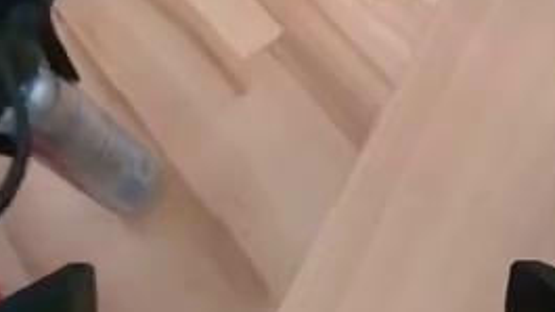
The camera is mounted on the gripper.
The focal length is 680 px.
Compared with point (486, 191), point (53, 63) is farther from the lens by 6.1 centimeters.
Compared with point (468, 227), point (174, 49) is farther from the lens by 25.0 centimeters.
Compared with point (468, 281), point (128, 149) is farther from the lens by 16.2 centimeters.
